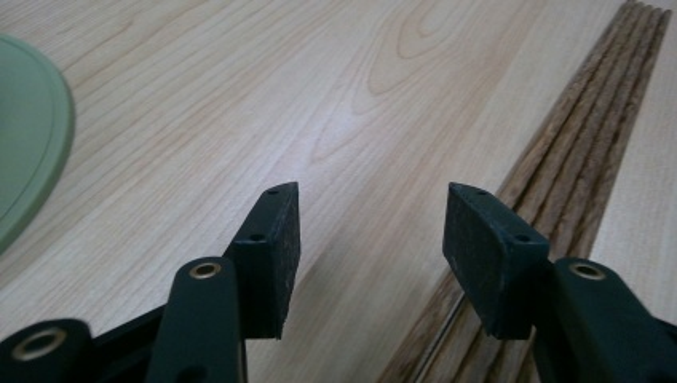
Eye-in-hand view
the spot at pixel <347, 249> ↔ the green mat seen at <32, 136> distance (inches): 5.2
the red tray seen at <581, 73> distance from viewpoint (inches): not in view
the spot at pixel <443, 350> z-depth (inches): 4.1
